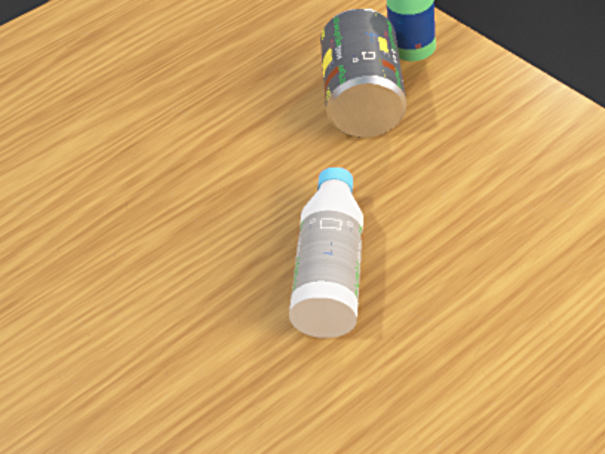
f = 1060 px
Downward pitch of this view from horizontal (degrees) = 48
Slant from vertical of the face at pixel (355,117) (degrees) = 0
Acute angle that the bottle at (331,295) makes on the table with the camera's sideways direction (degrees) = 85
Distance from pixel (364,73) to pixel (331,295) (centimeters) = 23.2
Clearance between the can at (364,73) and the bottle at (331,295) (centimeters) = 7.1
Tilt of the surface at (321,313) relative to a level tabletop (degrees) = 90
